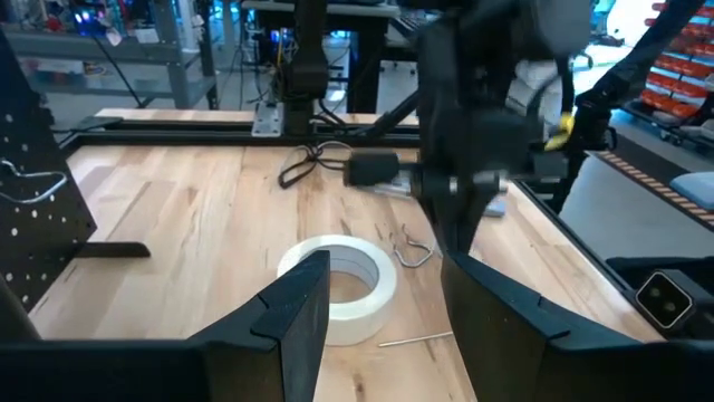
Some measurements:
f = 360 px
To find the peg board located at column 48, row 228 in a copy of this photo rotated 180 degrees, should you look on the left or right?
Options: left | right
right

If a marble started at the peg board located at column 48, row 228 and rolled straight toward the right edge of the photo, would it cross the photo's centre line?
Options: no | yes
yes

